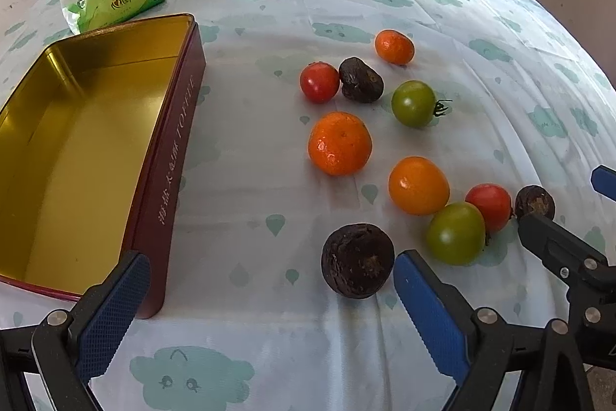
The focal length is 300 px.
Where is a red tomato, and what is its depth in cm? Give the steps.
Location: (319, 80)
Opposite edges: (319, 61), (319, 103)
Apparent span = 103 - 61 = 42 px
Actual span ~ 3.2 cm
Depth = focal length * actual span / apparent span = 300 * 3.2 / 42 = 22.9 cm
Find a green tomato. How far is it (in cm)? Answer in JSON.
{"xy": [455, 230], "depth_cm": 13.9}
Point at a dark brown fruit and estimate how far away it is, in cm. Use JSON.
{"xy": [357, 257], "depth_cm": 13.9}
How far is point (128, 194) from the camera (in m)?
0.192
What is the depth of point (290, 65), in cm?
26.2
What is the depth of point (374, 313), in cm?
14.5
